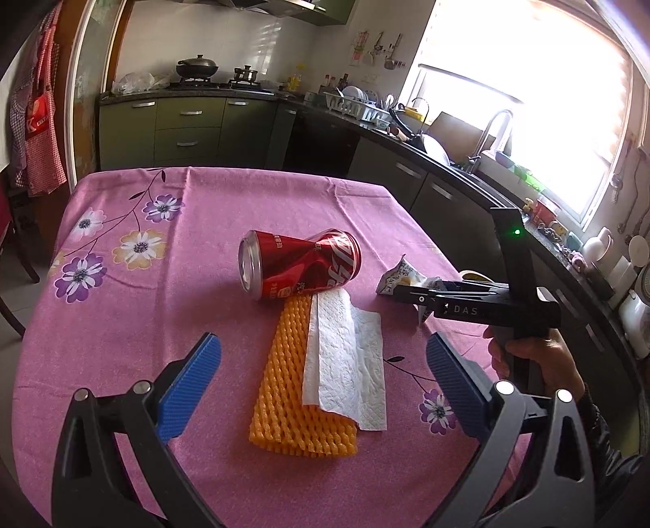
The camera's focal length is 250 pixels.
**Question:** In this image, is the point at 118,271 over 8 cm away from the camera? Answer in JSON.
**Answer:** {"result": true}

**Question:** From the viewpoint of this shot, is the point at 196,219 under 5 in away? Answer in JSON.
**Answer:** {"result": false}

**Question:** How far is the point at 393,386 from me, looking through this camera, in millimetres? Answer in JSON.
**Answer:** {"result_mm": 203}

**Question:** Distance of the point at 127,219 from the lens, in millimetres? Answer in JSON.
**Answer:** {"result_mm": 260}

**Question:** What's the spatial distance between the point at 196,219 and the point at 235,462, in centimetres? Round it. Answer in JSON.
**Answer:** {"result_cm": 29}

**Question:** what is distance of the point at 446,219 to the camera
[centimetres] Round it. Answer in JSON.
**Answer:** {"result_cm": 84}

